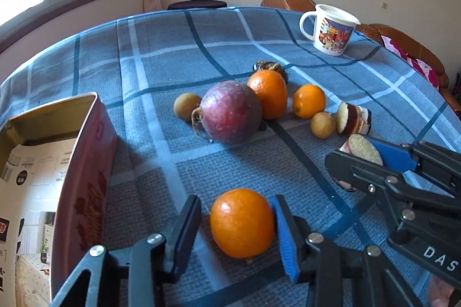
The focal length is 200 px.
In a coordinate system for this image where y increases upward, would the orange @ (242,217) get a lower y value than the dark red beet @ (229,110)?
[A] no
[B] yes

[B] yes

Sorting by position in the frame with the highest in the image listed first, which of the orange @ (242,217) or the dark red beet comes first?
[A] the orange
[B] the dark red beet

[B] the dark red beet

